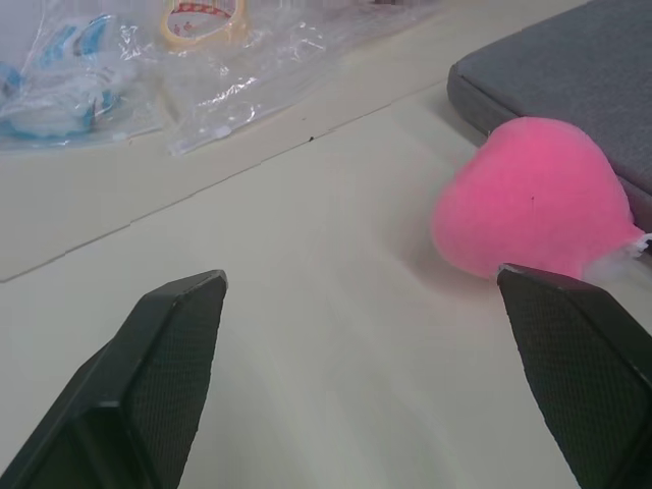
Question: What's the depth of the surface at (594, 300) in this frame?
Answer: About 7 centimeters

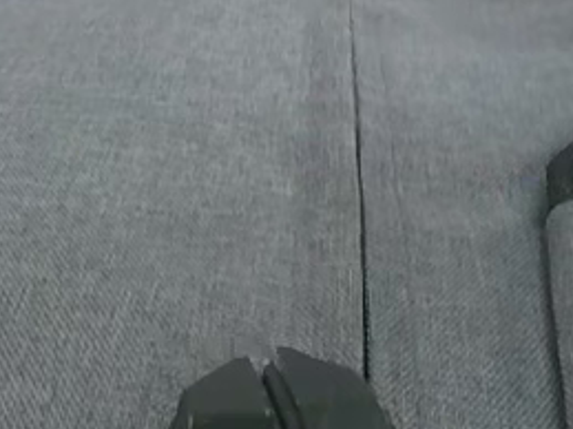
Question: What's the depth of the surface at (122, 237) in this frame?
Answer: About 13 centimeters

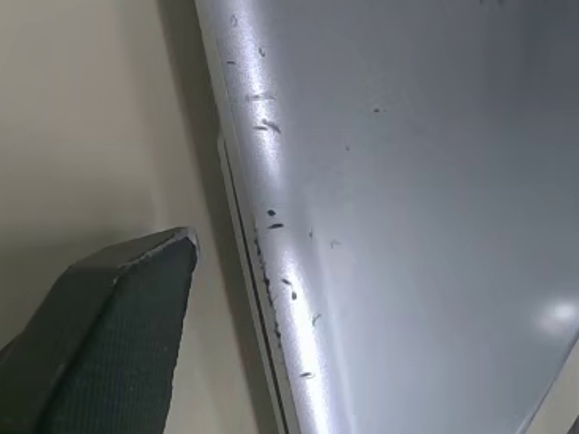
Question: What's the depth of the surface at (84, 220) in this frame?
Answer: About 10 centimeters

